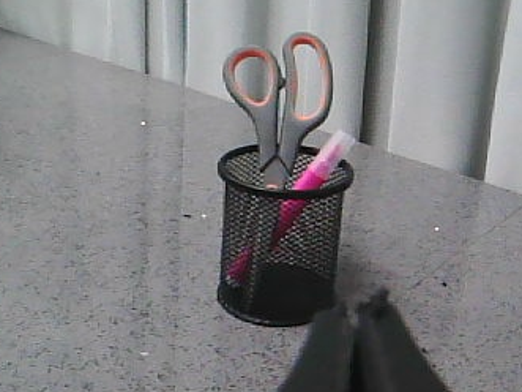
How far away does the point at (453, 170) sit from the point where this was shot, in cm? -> 79 cm
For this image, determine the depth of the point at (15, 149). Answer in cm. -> 76 cm
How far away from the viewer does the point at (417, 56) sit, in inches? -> 30 in
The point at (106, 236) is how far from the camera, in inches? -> 24 in
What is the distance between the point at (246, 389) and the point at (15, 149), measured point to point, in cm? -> 40 cm
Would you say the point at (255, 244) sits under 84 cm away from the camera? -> Yes
